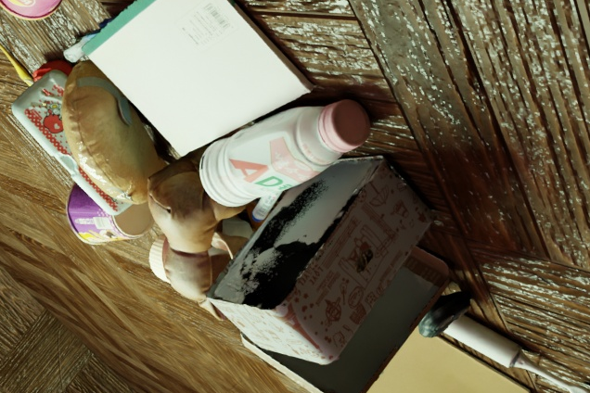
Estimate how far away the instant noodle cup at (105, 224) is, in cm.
123.5
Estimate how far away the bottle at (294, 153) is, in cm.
76.0
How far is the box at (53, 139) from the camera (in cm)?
107.5
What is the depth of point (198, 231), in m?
0.912
